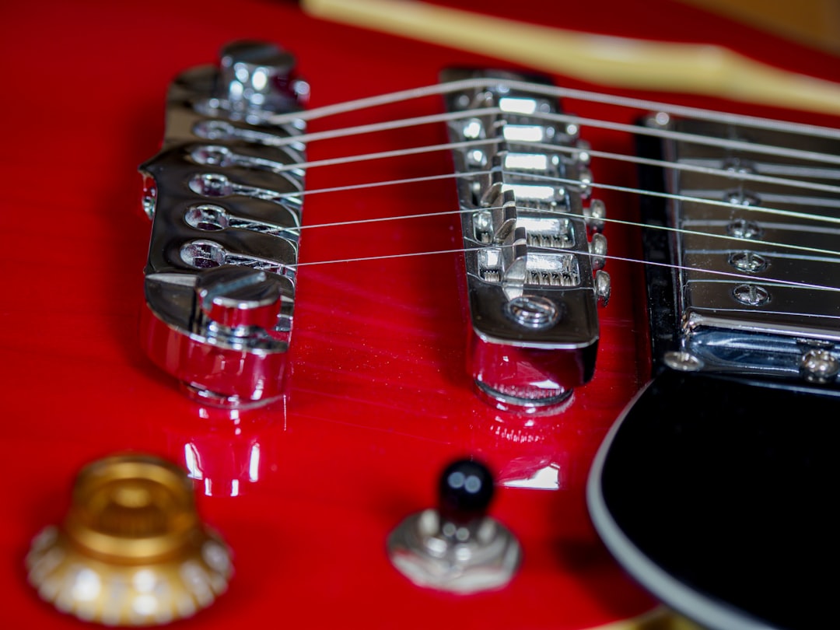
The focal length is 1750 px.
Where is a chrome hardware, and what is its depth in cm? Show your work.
Position in the image: (226, 228)
Endpoints: (213, 401), (239, 41)
Span in the image = sqrt((239 - 213)^2 + (401 - 41)^2) = 361 px
Physical span: about 7.0 cm
Distance = focal length * physical span / span in the image = 1750 * 7.0 / 361 = 33.9 cm
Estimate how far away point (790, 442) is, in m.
0.303
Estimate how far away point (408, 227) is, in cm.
37.6
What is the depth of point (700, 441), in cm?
29.9
